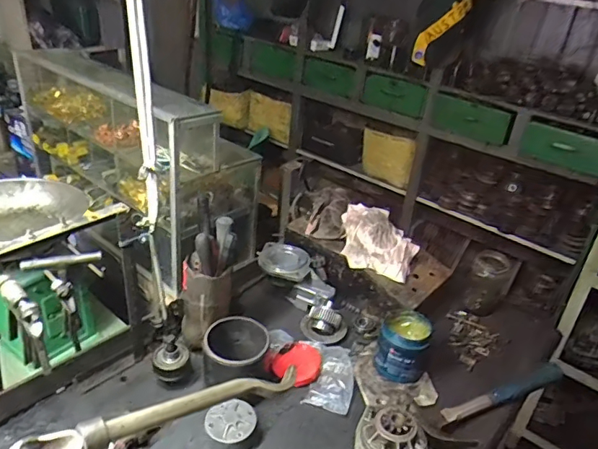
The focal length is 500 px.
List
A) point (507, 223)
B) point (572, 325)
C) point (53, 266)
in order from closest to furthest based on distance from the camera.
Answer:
point (53, 266) < point (572, 325) < point (507, 223)

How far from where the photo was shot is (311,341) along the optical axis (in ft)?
3.21

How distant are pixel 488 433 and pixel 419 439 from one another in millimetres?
201

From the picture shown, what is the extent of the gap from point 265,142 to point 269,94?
0.734ft

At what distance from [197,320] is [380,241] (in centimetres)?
40.6

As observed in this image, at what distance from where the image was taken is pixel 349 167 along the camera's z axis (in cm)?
220.1

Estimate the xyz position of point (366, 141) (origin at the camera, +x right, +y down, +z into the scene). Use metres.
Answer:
(0.277, -0.341, 2.065)

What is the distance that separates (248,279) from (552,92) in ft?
3.69

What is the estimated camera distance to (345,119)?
82.13 inches

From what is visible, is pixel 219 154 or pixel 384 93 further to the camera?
pixel 384 93

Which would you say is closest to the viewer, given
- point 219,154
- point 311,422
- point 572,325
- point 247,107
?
point 311,422

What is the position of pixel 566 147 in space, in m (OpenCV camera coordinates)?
(0.791, -0.227, 1.477)

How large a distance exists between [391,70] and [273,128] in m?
0.66

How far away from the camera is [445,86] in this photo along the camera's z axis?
1.70 metres

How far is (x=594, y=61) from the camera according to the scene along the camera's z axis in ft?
5.18

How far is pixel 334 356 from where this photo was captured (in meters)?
0.95

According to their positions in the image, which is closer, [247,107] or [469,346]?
[469,346]

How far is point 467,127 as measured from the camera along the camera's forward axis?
166.8 centimetres

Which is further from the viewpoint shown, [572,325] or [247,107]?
[247,107]

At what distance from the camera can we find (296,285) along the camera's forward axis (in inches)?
41.54

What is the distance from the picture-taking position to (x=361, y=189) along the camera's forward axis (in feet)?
7.32

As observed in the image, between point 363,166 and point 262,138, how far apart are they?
1.671 ft

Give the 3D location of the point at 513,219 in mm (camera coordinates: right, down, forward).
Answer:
(733, -16, 1705)
